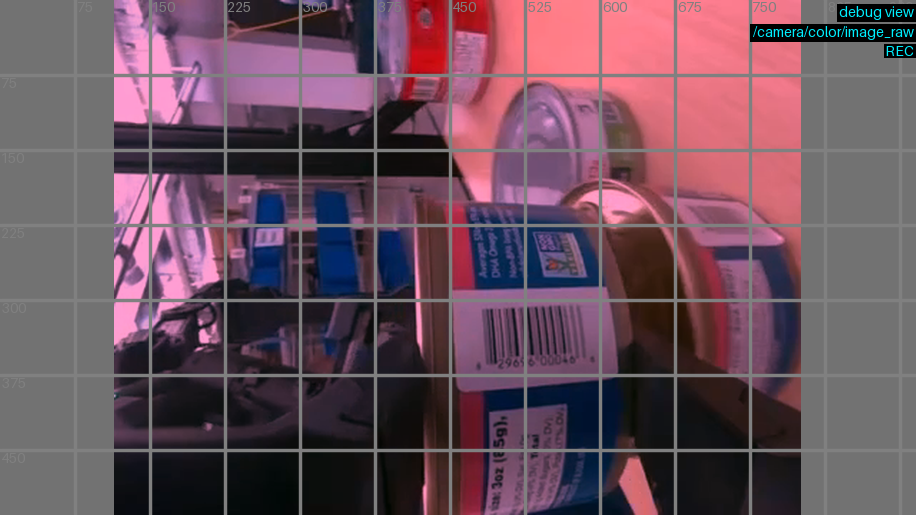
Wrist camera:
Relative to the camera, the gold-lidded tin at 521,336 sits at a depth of eighty-seven millimetres.
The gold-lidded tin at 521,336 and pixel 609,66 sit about one hundred fifty-eight millimetres from each other.
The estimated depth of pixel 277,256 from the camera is three thousand seven hundred eighteen millimetres.
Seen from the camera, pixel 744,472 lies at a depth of fifty-eight millimetres.
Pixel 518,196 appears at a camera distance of two hundred twenty-five millimetres.
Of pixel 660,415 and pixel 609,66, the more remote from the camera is pixel 609,66.
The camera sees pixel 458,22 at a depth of three hundred sixteen millimetres.
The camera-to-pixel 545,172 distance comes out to one hundred ninety-eight millimetres.
